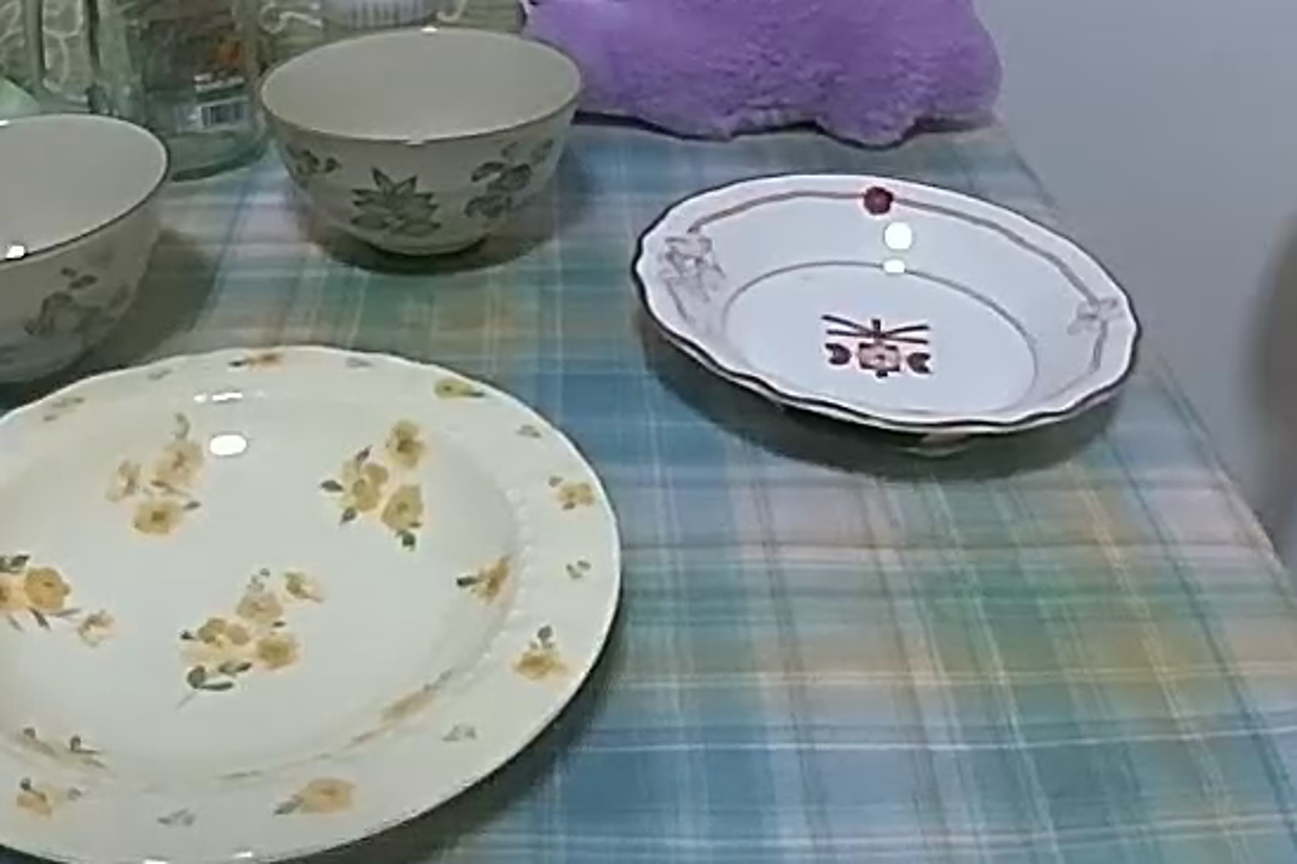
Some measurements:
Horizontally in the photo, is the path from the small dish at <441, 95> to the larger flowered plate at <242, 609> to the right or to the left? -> Left
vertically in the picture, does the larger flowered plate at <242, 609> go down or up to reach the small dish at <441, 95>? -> Up
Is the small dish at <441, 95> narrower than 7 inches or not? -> Yes
